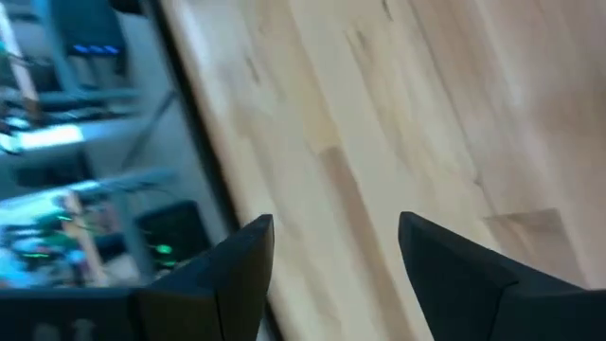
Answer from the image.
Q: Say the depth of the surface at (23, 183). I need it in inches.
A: 118.9 inches.
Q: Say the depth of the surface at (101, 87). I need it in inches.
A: 115.4 inches.
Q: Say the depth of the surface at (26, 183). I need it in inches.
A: 119.5 inches.
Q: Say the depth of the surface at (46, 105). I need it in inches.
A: 104.3 inches.
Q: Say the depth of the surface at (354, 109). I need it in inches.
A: 9.9 inches.
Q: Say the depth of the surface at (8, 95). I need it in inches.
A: 100.0 inches.
